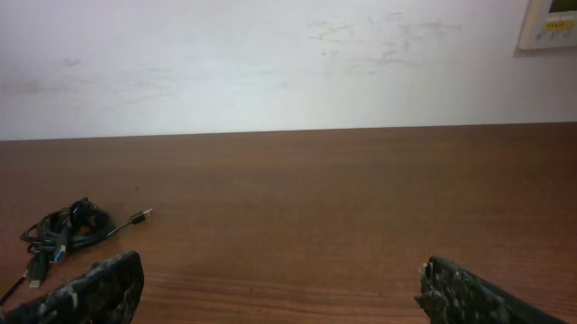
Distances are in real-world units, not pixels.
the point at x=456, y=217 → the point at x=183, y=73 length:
55.0 cm.
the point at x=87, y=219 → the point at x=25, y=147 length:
47.1 cm.
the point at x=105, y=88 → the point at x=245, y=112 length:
31.5 cm.
